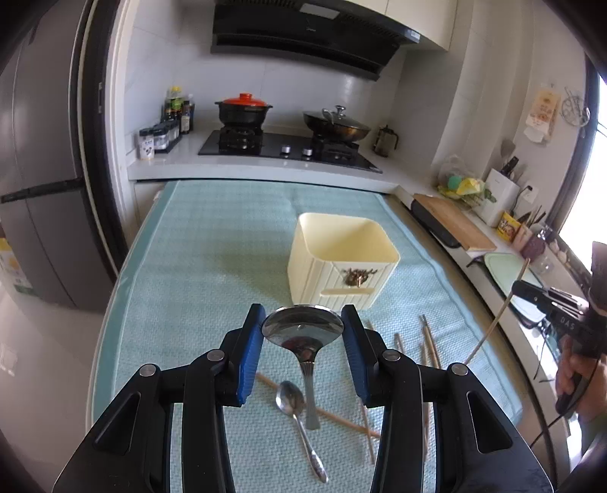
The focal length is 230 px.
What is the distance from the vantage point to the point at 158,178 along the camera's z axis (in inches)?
26.07

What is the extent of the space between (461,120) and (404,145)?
1.249ft

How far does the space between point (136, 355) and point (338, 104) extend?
4.613ft

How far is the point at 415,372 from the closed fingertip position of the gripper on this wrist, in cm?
7.6

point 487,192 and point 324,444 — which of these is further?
point 487,192

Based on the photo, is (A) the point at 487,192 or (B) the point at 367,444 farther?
(A) the point at 487,192

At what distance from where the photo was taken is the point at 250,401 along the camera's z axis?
26.8cm

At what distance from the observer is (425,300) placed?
486 millimetres

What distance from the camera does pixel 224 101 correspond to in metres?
0.795

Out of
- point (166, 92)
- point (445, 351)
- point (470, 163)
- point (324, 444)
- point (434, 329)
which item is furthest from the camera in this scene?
point (470, 163)

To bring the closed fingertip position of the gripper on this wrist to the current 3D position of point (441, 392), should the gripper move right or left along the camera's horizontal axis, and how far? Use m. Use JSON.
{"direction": "right", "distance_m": 0.049}

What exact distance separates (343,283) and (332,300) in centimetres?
4.4

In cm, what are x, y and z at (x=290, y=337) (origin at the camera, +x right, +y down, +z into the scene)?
(-0.6, 4.1, 10.7)

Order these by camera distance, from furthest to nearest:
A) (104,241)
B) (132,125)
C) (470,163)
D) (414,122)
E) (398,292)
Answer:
(414,122) → (470,163) → (104,241) → (132,125) → (398,292)

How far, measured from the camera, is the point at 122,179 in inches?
22.98

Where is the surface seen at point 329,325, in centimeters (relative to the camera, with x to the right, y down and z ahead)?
(1.3, 3.6, 10.8)

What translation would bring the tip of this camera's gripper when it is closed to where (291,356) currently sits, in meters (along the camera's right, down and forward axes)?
(-0.015, 0.127, 0.207)

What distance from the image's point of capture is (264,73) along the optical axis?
0.953 m

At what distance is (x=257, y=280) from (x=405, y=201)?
0.685m

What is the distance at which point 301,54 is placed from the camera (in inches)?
33.33

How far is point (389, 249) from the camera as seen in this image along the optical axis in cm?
39.6

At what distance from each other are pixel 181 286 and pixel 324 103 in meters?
1.213

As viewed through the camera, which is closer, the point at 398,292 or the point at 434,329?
the point at 434,329

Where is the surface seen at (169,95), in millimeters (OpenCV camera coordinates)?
(-647, -762, 822)

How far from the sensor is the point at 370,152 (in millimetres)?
1238

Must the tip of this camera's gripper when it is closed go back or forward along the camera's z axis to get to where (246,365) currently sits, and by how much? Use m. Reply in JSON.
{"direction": "back", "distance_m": 0.052}

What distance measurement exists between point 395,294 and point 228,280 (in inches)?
13.76
